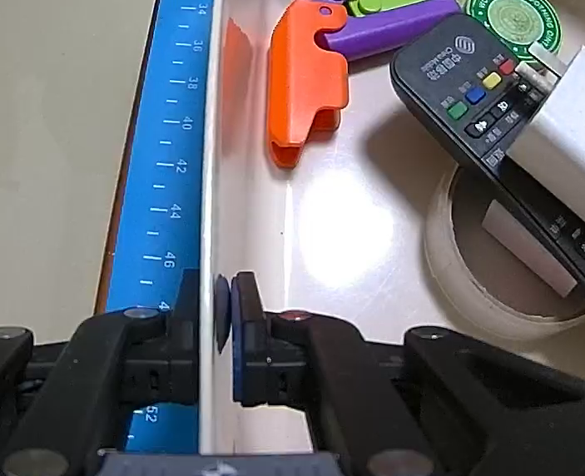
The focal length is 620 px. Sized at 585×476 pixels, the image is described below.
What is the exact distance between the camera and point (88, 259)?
687 mm

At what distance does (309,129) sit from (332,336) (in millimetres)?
154

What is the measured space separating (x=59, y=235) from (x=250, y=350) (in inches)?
25.16

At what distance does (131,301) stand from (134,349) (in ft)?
0.375

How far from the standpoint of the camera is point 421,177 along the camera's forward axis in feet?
0.813

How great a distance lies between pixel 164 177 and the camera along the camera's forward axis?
235 millimetres

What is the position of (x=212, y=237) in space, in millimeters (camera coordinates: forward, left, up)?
(125, 16, 0)

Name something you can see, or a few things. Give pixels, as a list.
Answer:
- bin (220,111)

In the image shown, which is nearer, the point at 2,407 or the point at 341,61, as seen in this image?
the point at 2,407

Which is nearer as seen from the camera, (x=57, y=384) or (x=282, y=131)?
(x=57, y=384)

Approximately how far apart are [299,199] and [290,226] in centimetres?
1.2

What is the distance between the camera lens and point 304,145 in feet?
0.820

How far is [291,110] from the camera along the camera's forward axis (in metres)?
0.231

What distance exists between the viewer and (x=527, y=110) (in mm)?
211

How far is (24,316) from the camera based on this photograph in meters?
0.658

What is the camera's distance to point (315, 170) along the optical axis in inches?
9.73

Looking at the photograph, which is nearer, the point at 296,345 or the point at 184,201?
the point at 296,345

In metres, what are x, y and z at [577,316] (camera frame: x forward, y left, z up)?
(0.218, -0.109, -0.033)
